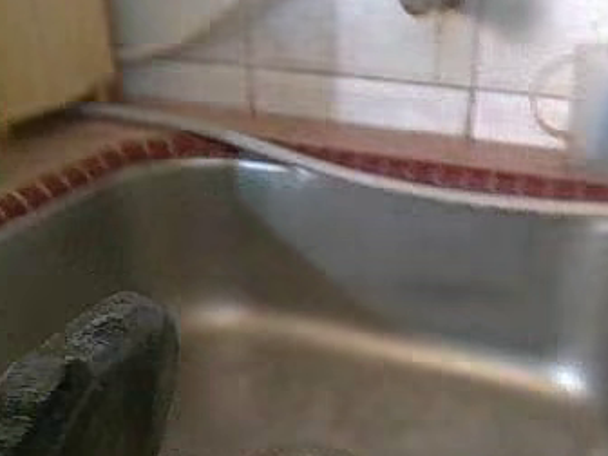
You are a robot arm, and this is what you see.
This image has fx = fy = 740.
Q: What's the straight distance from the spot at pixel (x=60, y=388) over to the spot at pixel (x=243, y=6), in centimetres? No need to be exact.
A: 56
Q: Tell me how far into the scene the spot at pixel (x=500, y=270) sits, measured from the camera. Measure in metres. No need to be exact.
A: 0.49
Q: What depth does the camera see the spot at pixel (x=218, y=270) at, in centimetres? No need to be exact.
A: 58
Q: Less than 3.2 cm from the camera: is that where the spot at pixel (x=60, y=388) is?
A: no
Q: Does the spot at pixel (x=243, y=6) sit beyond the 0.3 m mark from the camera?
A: yes
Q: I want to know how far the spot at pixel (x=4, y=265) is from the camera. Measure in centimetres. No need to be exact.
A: 45
